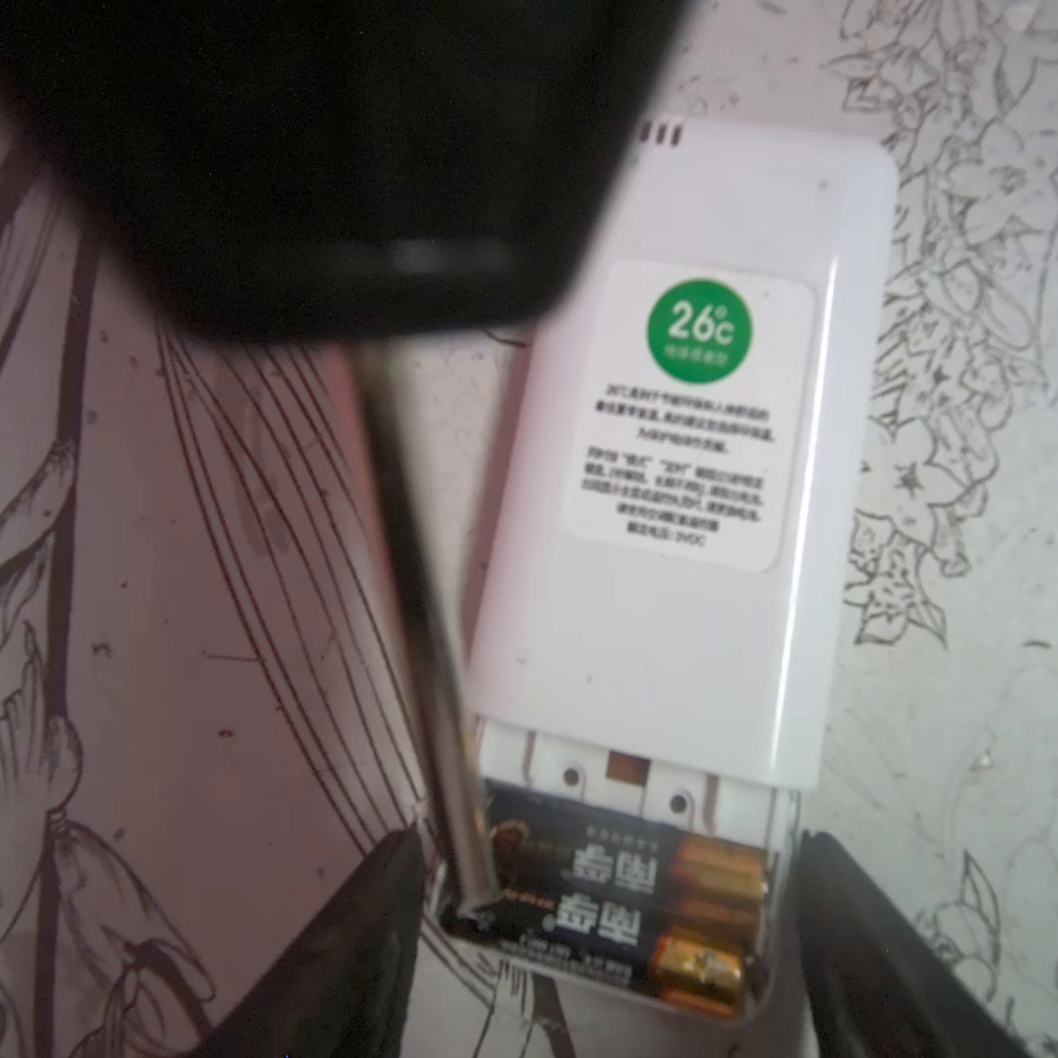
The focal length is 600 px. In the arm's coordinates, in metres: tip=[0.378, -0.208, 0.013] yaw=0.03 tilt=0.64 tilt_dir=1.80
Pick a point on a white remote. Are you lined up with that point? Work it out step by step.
White remote: pixel (676, 577)
Where the gripper would land if it went straight down: (602, 874)
Offset right in the picture ≈ 0.013 m
Offset up in the picture ≈ 0.042 m
Picture right, in the arm's axes = (cos(yaw), sin(yaw)) = (cos(0.03), sin(0.03)) = (1.000, 0.030)
Picture up, in the arm's axes = (-sin(yaw), cos(yaw)) = (-0.030, 1.000)
Move = offset right · picture right + offset up · picture up = 0.013 · (1.000, 0.030) + 0.042 · (-0.030, 1.000) = (0.012, 0.042) m
New position = tip + move = (0.378, -0.208) + (0.012, 0.042) = (0.390, -0.166) m
Distance to move = √(0.012² + 0.042²) = 0.044 m
Lined up (within 0.02 m)? 0.044 ≥ 0.02, so no
